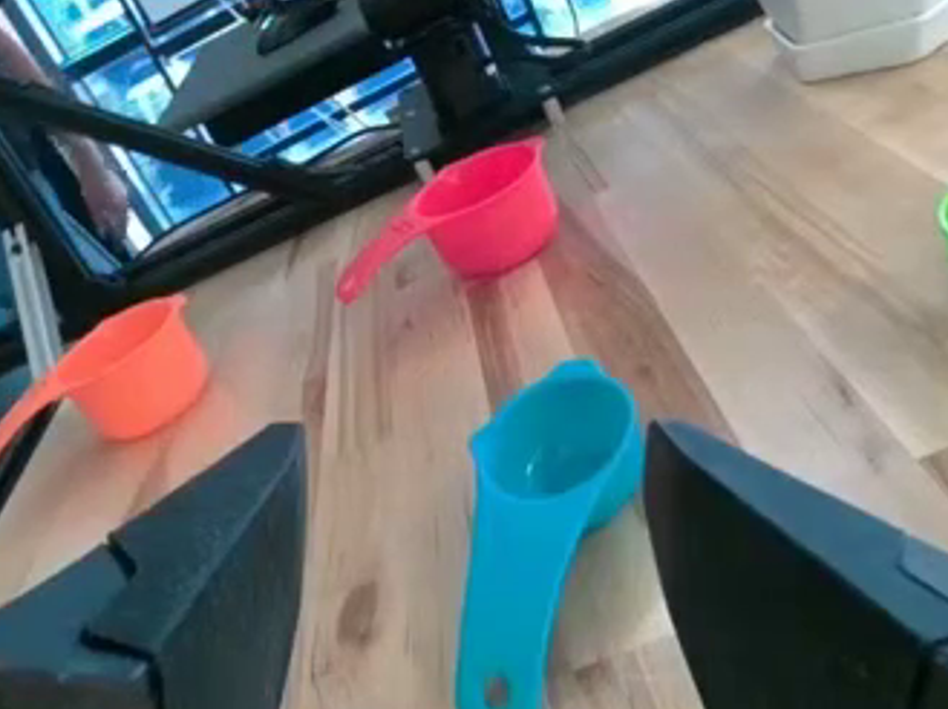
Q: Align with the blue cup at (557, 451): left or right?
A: right
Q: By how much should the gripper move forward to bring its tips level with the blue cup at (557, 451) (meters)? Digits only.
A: 0.214
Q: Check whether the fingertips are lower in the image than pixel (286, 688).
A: no
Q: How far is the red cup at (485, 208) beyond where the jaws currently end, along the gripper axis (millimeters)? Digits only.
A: 392
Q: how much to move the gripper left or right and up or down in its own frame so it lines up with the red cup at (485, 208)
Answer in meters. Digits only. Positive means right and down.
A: 0.035, 0.075
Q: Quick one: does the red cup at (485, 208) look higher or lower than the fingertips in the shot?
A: higher
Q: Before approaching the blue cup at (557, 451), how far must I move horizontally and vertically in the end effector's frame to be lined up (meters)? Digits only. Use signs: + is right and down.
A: 0.048, 0.121
